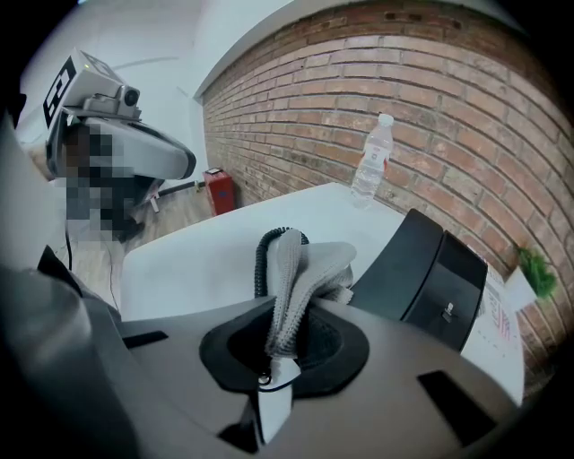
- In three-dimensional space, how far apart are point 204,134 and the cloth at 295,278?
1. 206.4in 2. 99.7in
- 2
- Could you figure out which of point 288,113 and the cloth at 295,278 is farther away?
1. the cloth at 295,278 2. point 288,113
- 2
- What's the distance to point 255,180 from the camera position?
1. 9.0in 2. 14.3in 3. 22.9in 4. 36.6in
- 4
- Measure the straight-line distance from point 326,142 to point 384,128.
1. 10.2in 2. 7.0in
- 1
